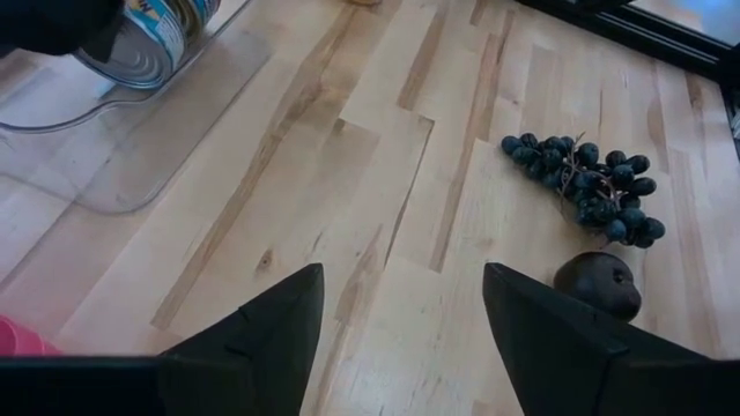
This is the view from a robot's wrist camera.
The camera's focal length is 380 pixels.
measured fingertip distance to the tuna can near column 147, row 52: 0.284 m
